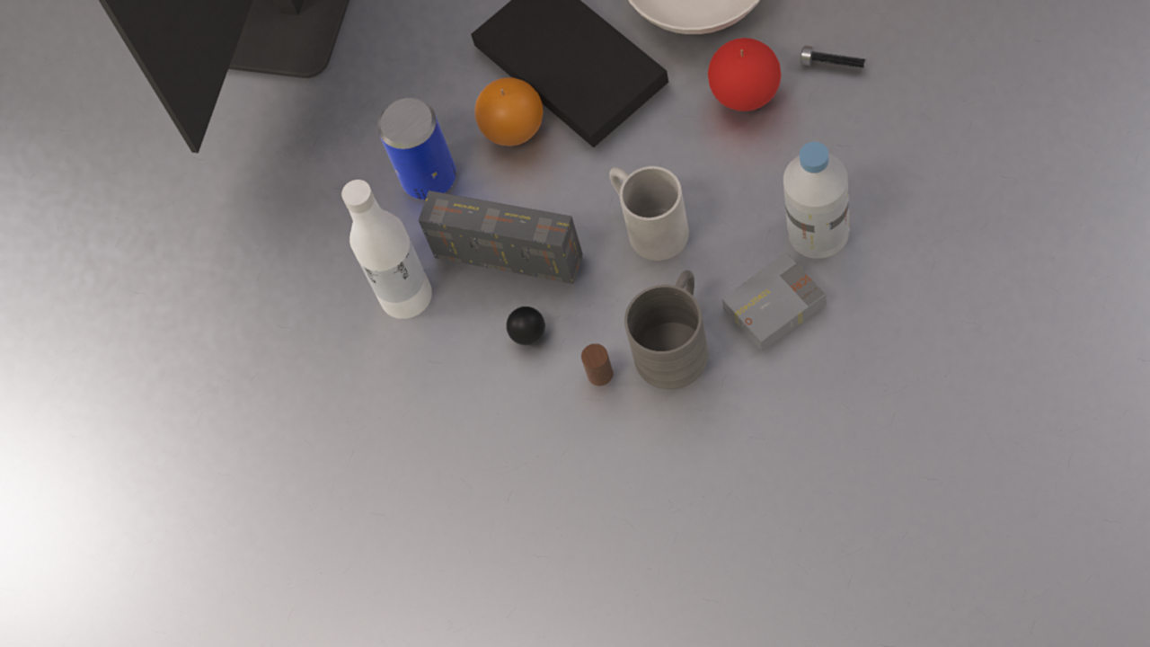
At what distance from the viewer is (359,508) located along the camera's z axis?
205.3 cm

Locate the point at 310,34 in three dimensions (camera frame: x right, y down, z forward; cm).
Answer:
(-32.1, -35.1, 232.8)

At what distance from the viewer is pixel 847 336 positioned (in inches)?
81.14

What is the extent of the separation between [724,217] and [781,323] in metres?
0.163

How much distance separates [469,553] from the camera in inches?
79.25

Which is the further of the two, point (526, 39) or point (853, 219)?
point (526, 39)

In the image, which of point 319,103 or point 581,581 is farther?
point 319,103

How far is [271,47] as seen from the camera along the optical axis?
2.328 m

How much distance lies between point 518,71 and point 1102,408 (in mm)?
766

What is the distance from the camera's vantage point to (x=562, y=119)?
222.8 centimetres

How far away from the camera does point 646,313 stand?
205.7 cm

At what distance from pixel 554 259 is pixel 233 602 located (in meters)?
0.502

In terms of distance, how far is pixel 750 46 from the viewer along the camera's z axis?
7.064 feet

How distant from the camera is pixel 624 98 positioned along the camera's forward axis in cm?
220.4

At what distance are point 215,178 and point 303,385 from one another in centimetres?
30.4

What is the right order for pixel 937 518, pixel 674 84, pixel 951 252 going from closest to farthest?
pixel 937 518
pixel 951 252
pixel 674 84

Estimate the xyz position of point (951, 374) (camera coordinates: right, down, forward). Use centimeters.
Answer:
(39.8, 5.4, 202.5)
